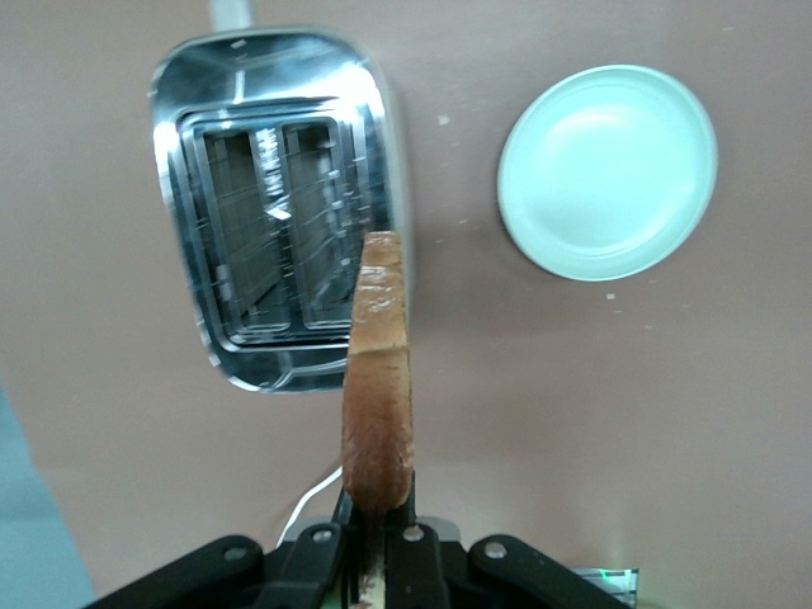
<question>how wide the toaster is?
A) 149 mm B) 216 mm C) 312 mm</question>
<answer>A</answer>
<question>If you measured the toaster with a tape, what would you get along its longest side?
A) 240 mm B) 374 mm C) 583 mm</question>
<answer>A</answer>
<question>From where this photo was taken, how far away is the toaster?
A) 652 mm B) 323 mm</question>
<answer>B</answer>
